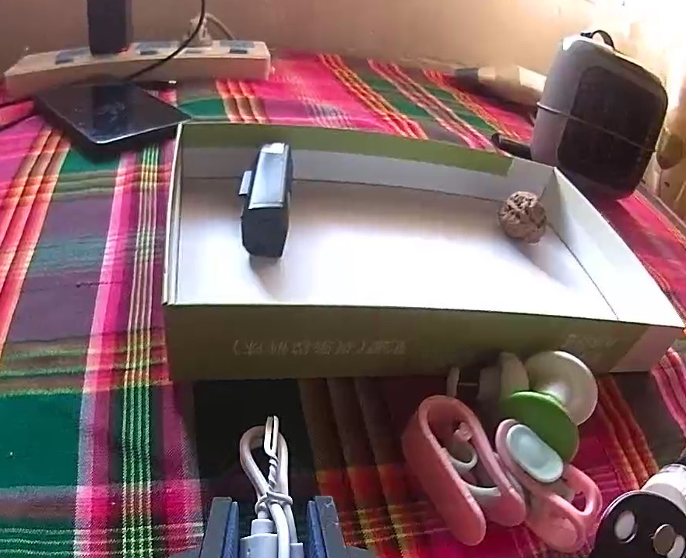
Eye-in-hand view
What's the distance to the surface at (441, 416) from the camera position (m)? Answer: 0.150 m
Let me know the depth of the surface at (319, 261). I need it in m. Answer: 0.220 m
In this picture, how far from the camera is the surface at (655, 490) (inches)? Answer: 5.6 in
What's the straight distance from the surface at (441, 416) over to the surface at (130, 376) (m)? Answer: 0.107 m
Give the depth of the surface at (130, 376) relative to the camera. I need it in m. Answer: 0.153 m
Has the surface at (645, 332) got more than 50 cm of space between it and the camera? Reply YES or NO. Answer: NO
